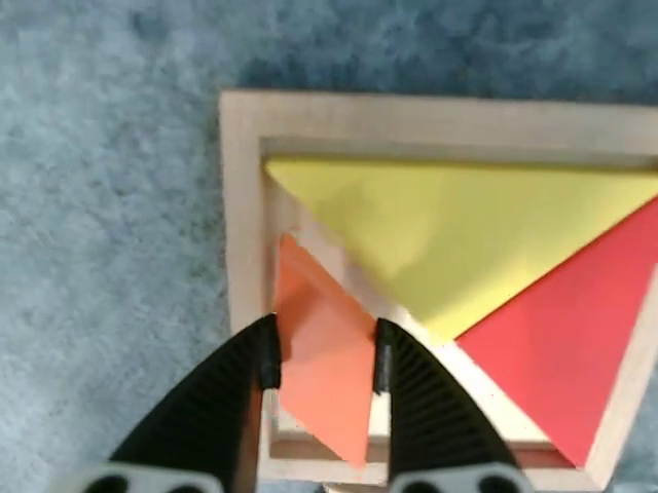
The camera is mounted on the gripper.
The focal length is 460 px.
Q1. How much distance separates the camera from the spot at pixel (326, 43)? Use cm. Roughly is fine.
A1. 11 cm.

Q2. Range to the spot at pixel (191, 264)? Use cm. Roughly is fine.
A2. 13 cm.

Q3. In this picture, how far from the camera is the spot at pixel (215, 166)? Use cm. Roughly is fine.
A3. 12 cm.

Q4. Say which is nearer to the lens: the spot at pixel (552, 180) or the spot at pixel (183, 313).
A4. The spot at pixel (552, 180).

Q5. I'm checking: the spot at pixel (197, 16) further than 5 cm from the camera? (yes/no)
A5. Yes.

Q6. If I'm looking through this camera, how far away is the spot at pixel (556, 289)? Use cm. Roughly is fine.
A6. 12 cm.

